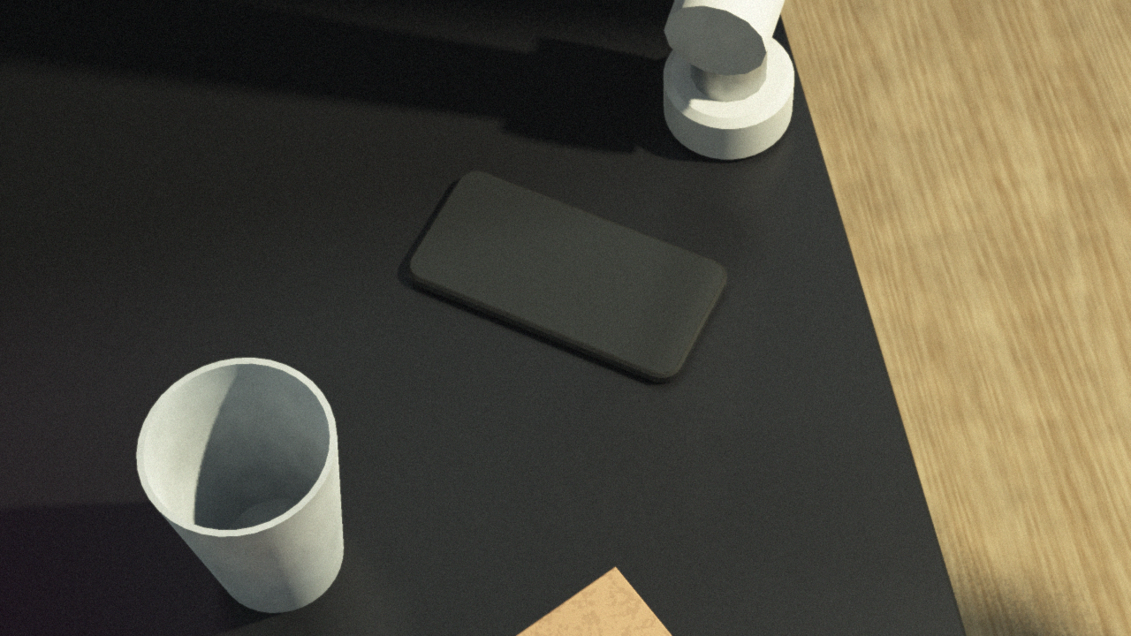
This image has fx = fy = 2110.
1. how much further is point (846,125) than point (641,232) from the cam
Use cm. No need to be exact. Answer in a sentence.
Point (846,125) is 93 cm farther back.
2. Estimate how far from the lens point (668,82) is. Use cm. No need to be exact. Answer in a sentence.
It's about 109 cm away.
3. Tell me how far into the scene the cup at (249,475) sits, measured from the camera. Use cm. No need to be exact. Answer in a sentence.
It's 99 cm away.
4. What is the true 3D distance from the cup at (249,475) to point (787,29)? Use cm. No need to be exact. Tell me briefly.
approx 119 cm
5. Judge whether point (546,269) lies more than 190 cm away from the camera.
No
